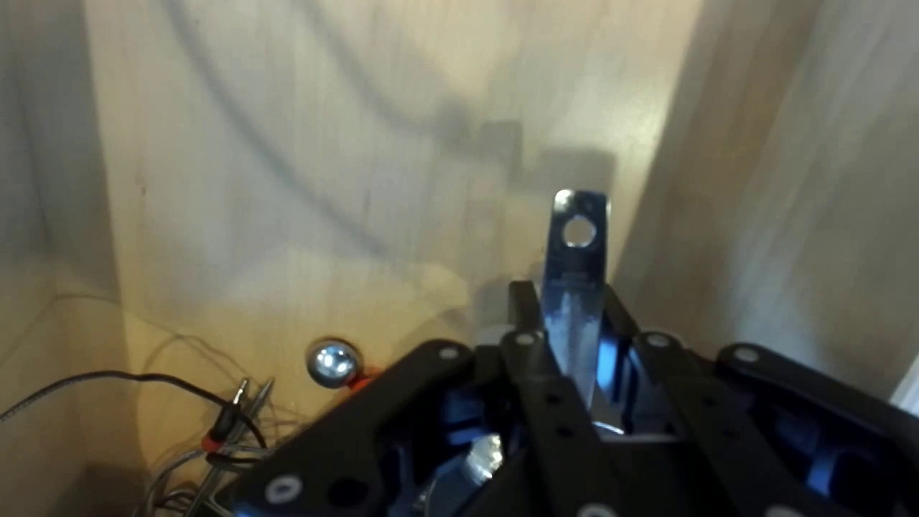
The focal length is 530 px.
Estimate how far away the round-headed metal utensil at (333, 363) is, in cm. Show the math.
True size: about 2.2 cm
Edges: (317, 342), (348, 383)
Apparent size = sqrt((348 - 317)^2 + (383 - 342)^2) = 51 px
Distance from the camera = focal length * true size / apparent size = 530 * 2.2 / 51 = 22.9 cm
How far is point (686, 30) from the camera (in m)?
0.164
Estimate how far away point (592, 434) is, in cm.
8.8
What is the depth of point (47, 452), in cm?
21.2
